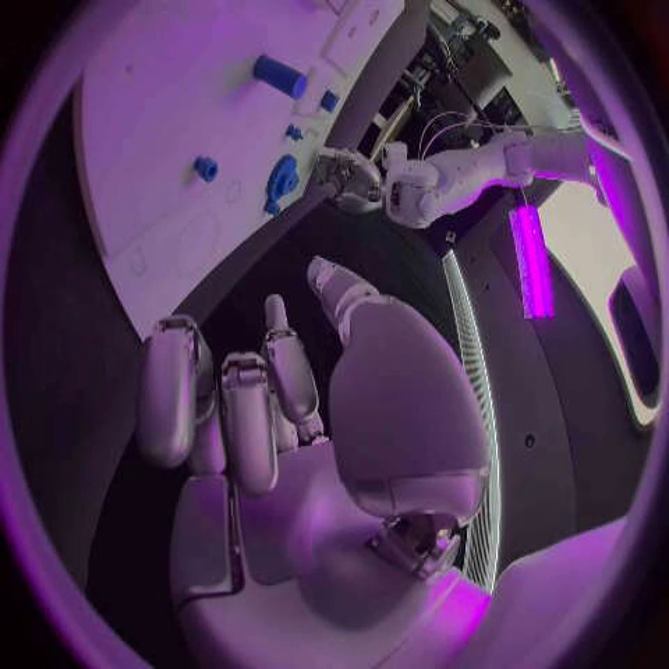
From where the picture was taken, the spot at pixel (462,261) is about 209.9 cm away.
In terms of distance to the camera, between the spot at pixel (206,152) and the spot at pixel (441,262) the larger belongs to the spot at pixel (441,262).
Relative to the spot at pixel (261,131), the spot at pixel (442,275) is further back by 202.0 cm.
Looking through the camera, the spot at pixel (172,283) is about 15.5 cm away.
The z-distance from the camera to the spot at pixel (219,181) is 13.9 cm.
